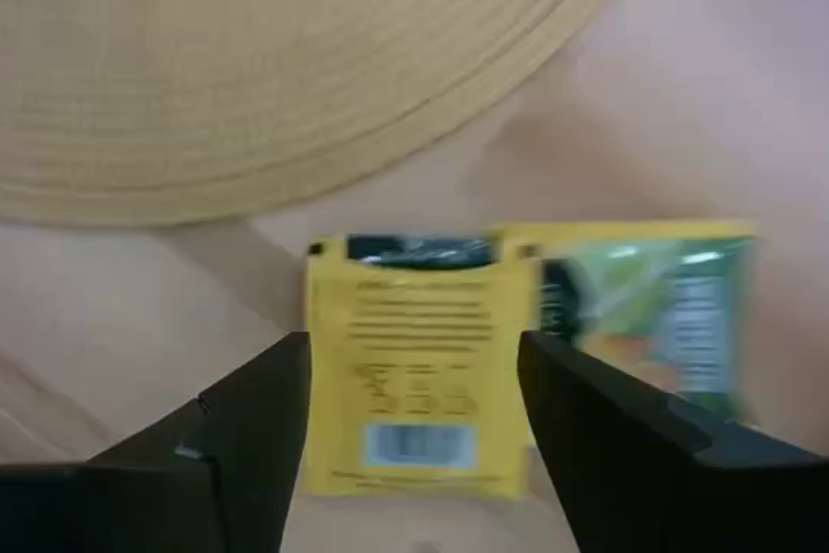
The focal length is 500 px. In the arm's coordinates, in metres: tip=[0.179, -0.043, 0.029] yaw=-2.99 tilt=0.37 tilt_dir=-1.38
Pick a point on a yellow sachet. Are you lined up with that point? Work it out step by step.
Yellow sachet: pixel (421, 369)
Spot straight below the gripper: (416, 339)
Error right in the image ≈ 0.002 m
Error up in the image ≈ -0.008 m
Image right, in the arm's axes = (cos(yaw), sin(yaw)) = (cos(-2.99), sin(-2.99)) = (-0.989, -0.151)
Image up, in the arm's axes = (-sin(yaw), cos(yaw)) = (0.151, -0.989)
Move = error right · image right + error up · image up = 0.002 · (-0.989, -0.151) + (-0.008) · (0.151, -0.989) = (-0.003, 0.008) m
New position = tip + move = (0.179, -0.043) + (-0.003, 0.008) = (0.176, -0.035) m
Distance to move = √((-0.003)² + 0.008²) = 0.009 m
Lined up (within 0.02 m)? 0.009 < 0.02, so yes
